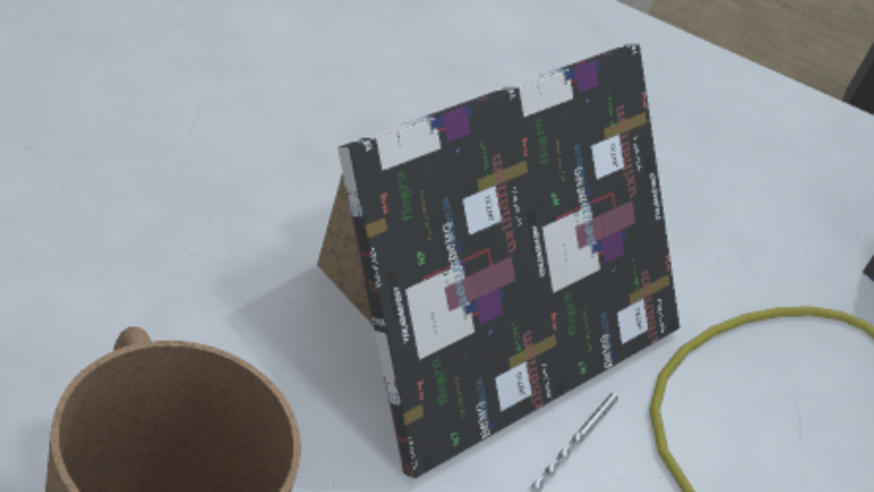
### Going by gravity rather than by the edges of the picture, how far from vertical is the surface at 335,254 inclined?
~0°

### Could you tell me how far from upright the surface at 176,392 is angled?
~0°

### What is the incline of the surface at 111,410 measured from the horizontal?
~90°

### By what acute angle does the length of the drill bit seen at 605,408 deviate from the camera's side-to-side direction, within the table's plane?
~55°

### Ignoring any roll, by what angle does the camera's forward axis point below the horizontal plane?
~42°

